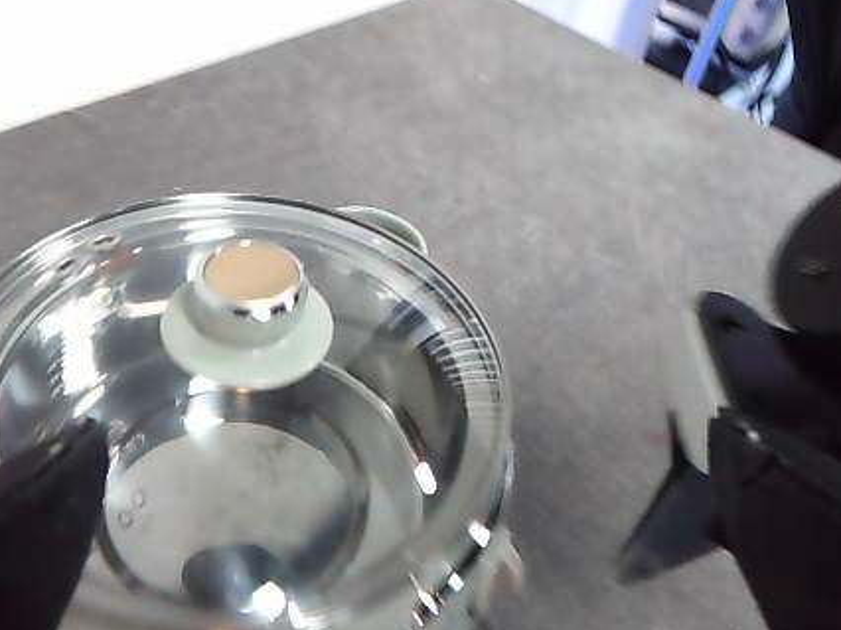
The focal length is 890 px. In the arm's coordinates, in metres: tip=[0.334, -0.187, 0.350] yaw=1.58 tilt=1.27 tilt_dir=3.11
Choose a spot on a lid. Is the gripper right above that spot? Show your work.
Lid: pixel (62, 382)
Going straight down, the gripper lands: below the image
Offset right in the image ~ -0.138 m
Offset up in the image ~ 0.211 m
Image right, in the arm's axes = (cos(yaw), sin(yaw)) = (cos(1.58), sin(1.58)) = (-0.009, 1.000)
Image up, in the arm's axes = (-sin(yaw), cos(yaw)) = (-1.000, -0.009)
Move = offset right * image right + offset up * image up = -0.138 * (-0.009, 1.000) + 0.211 * (-1.000, -0.009) = (-0.210, -0.140) m
Goal = tip + move = (0.334, -0.187) + (-0.210, -0.140) = (0.124, -0.327) m
Distance to move = sqrt((-0.210)**2 + (-0.140)**2) = 0.252 m
Lined up (within 0.02 m)? 0.252 >= 0.02, so no
